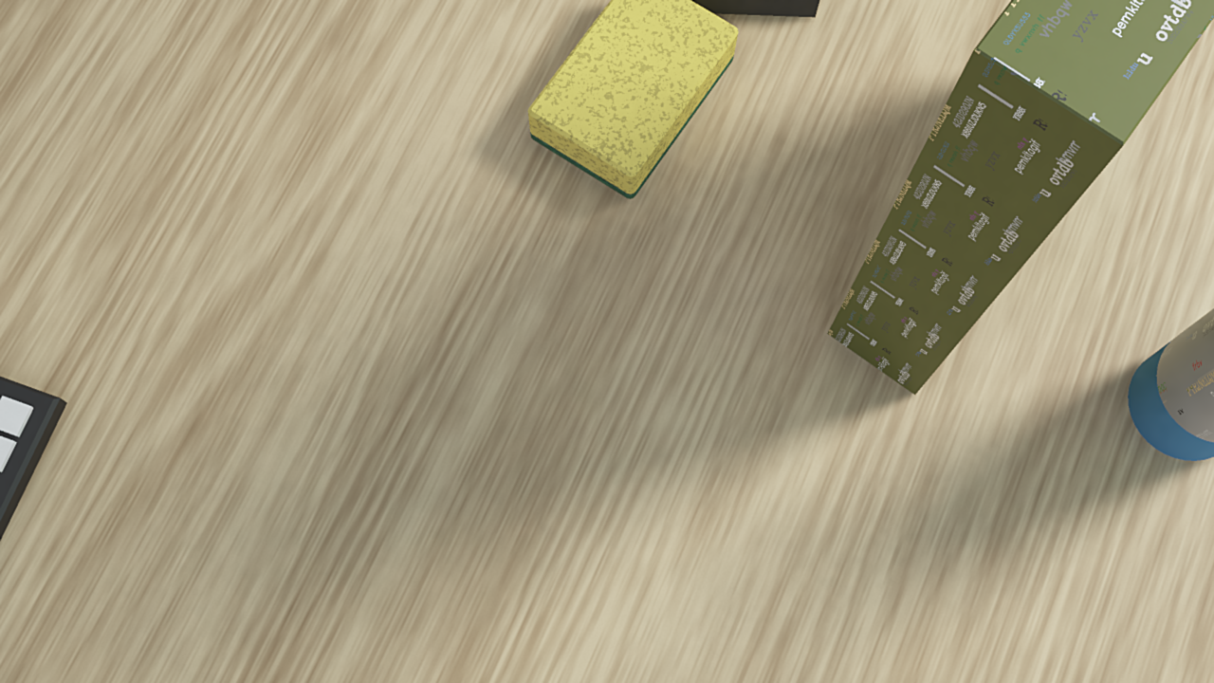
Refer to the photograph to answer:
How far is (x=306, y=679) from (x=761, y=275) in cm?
30.9

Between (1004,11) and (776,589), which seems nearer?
(1004,11)

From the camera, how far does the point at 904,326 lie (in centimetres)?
66.4

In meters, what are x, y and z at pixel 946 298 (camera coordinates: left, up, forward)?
(-0.147, 0.019, 0.609)

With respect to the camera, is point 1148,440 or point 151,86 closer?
point 1148,440

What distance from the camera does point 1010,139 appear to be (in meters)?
0.475

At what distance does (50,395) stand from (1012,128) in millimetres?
493

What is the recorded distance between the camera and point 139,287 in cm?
74.4

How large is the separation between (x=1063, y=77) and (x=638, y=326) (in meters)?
0.330

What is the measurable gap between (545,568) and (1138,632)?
0.964 feet

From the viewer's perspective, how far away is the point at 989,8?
79.4cm

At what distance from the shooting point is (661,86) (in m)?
0.743

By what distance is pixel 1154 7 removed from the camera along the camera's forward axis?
451 mm

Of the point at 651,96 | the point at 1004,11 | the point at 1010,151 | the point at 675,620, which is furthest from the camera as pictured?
the point at 651,96

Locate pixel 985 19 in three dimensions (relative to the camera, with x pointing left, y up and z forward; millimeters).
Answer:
(-213, 181, 792)

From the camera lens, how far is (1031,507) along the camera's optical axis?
711mm

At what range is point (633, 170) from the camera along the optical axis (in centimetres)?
72.9
